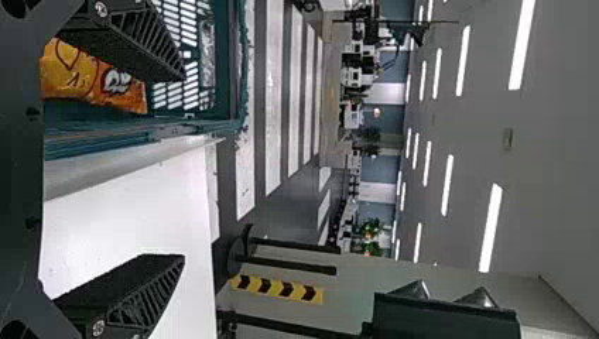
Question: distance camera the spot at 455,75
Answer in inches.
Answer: 241.9 in.

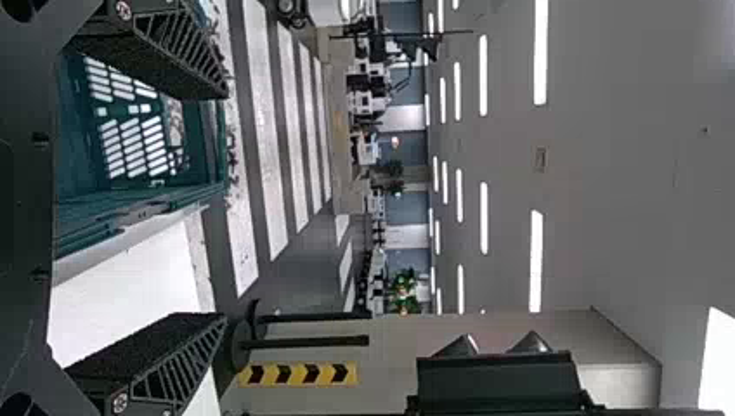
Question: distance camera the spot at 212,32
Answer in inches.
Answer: 91.3 in.

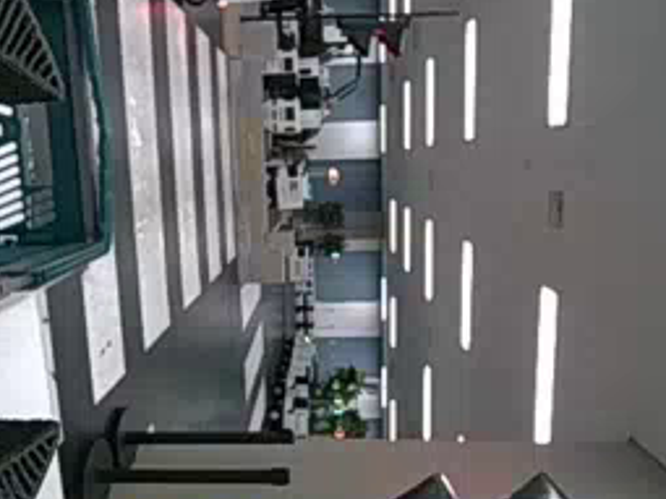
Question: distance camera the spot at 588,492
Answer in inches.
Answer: 105.5 in.

